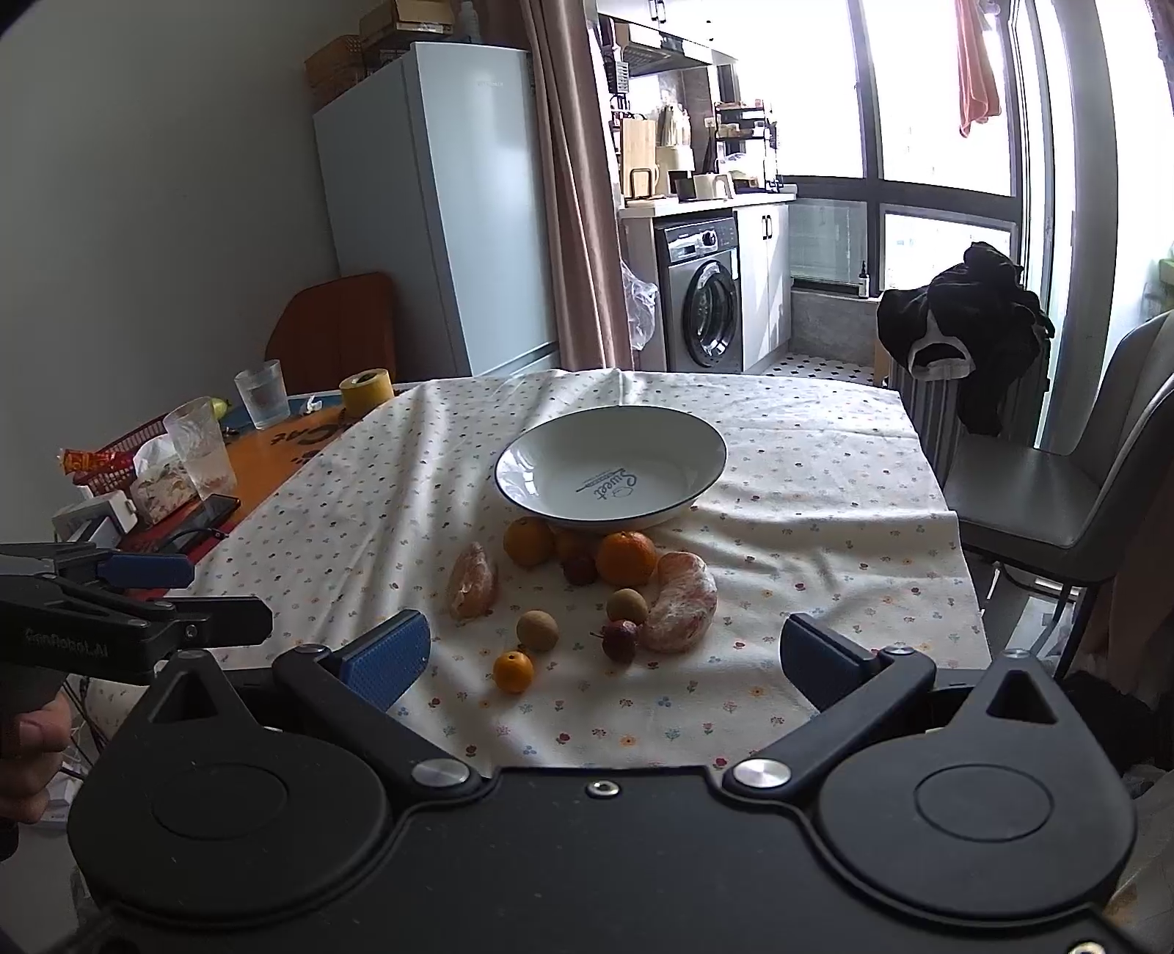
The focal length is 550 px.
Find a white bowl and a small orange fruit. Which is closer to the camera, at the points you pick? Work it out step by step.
White bowl: at (629, 465), depth ≈ 52.4 cm
Small orange fruit: at (527, 541), depth ≈ 41.0 cm
Compare the depths: 41.0 < 52.4
Answer: small orange fruit
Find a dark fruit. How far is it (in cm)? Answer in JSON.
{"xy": [580, 571], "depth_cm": 39.4}
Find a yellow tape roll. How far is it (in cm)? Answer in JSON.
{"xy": [368, 389], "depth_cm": 74.6}
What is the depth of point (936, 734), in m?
0.057
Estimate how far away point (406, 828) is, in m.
0.047
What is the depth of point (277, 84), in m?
1.029
